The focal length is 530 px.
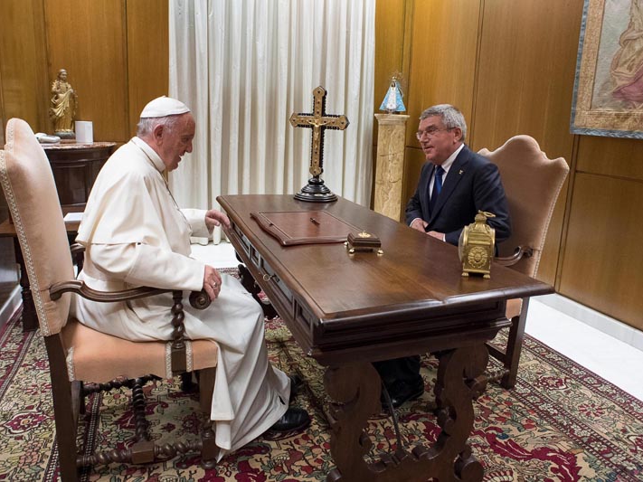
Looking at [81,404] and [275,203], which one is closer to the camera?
[81,404]

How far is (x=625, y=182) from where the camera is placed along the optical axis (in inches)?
134

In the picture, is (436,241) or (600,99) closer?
(436,241)

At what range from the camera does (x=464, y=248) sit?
1.79 metres

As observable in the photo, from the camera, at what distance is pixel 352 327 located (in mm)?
1540

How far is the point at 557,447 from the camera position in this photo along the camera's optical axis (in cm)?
223

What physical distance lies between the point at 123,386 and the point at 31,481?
0.61 metres

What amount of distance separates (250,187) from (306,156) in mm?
690

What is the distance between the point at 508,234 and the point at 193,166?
3.65 m

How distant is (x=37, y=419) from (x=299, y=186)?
12.7 ft

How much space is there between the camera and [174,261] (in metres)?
1.83

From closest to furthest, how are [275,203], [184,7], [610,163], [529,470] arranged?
1. [529,470]
2. [275,203]
3. [610,163]
4. [184,7]

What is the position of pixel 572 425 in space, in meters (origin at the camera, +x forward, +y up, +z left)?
(2.39, -0.82, -1.12)

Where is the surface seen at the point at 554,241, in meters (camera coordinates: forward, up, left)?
(3.96, 0.00, -1.72)

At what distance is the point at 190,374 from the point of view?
2596mm

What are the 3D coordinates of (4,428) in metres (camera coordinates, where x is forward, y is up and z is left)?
(2.22, -0.78, 1.33)

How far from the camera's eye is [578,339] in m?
3.40

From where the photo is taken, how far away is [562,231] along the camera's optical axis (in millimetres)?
3890

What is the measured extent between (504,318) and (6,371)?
2.43 m

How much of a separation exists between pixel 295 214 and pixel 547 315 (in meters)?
2.21

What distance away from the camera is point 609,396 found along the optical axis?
105 inches

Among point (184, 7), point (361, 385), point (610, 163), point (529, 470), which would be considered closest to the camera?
point (361, 385)

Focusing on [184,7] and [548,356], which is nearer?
[548,356]
